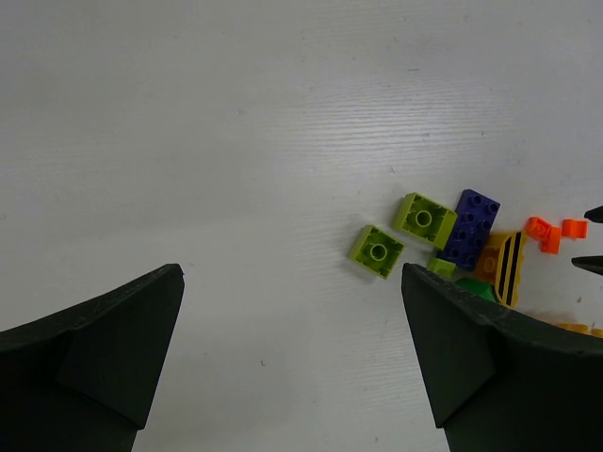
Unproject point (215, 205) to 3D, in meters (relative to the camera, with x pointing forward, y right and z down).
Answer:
(0.293, -0.071, -0.020)

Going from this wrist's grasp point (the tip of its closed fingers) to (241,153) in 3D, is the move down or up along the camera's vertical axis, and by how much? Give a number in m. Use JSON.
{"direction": "up", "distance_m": 0.079}

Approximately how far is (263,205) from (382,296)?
12.4 centimetres

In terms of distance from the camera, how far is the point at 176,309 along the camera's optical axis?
0.147 metres

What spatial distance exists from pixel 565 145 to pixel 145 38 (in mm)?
369

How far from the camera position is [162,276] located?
0.131 metres

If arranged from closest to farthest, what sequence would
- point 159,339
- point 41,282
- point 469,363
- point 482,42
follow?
point 469,363, point 159,339, point 41,282, point 482,42

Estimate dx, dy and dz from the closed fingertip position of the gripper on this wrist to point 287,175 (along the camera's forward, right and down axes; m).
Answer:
(0.150, -0.007, -0.061)

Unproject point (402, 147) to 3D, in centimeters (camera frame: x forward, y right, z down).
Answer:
(31.0, 8.3, -7.1)

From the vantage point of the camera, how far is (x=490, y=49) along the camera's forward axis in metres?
0.318

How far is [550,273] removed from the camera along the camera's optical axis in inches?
12.84

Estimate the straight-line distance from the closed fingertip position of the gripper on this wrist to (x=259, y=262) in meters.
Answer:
0.151

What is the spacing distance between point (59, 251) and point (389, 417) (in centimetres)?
29.7

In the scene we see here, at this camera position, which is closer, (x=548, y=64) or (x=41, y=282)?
(x=41, y=282)

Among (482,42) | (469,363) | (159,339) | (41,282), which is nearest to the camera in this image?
(469,363)

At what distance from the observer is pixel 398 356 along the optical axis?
310mm

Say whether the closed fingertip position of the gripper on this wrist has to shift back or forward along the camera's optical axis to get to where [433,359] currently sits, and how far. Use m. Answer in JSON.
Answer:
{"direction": "back", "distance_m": 0.034}

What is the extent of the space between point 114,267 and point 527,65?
0.388m

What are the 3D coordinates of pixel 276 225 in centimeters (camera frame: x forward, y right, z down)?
(29.8, -2.2, -0.5)

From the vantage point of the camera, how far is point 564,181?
12.89 inches

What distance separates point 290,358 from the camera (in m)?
0.300

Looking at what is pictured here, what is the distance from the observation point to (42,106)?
0.911 ft

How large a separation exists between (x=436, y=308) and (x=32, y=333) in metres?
0.104

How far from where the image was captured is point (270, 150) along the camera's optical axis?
0.975ft

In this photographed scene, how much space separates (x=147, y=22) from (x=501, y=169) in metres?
0.317

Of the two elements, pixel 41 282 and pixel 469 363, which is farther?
pixel 41 282

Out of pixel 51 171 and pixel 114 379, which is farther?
pixel 51 171
